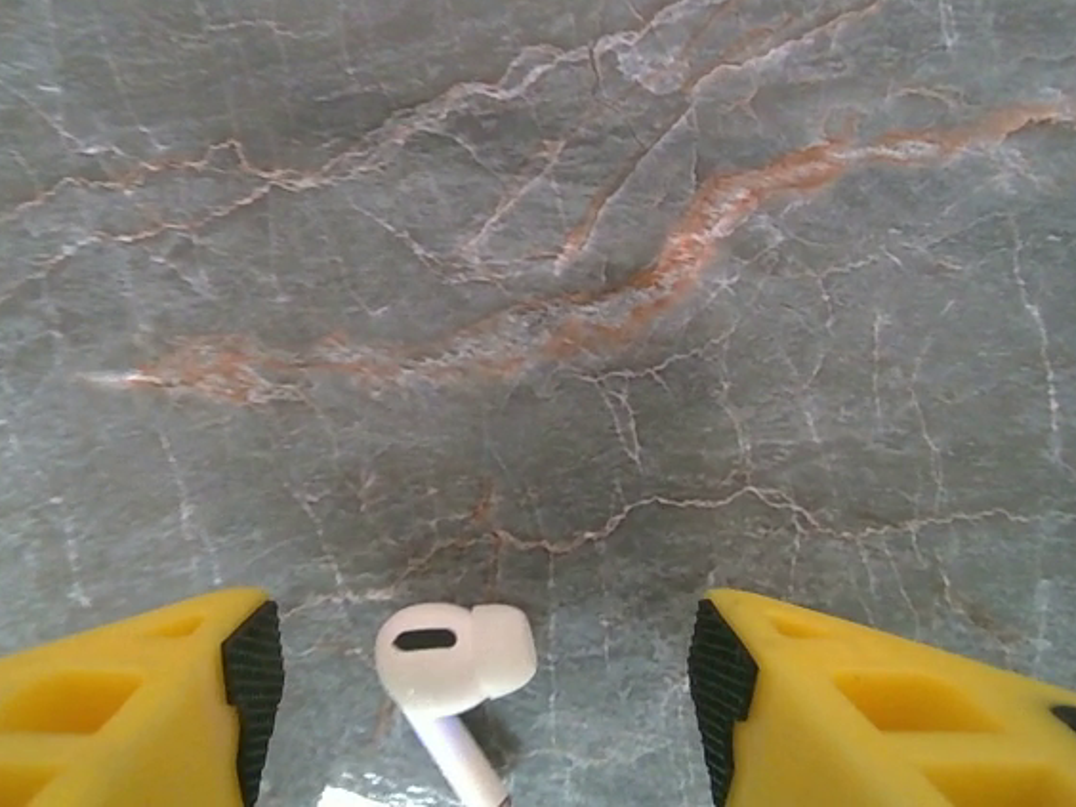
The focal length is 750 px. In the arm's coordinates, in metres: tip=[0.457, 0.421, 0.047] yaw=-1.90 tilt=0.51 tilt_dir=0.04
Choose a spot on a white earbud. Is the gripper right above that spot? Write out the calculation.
White earbud: at (443, 655)
Spot straight below the gripper: (511, 577)
Offset right in the image ≈ -0.007 m
Offset up in the image ≈ -0.008 m
Image right, in the arm's axes = (cos(yaw), sin(yaw)) = (cos(-1.90), sin(-1.90)) = (-0.323, -0.946)
Image up, in the arm's axes = (-sin(yaw), cos(yaw)) = (0.946, -0.323)
Move = offset right × image right + offset up × image up = -0.007 × (-0.323, -0.946) + (-0.008) × (0.946, -0.323) = (-0.005, 0.009) m
Goal = tip + move = (0.457, 0.421) + (-0.005, 0.009) = (0.452, 0.430) m
Length of the move = √((-0.005)² + 0.009²) = 0.010 m
Lined up (within 0.02 m)? 0.010 < 0.02, so yes
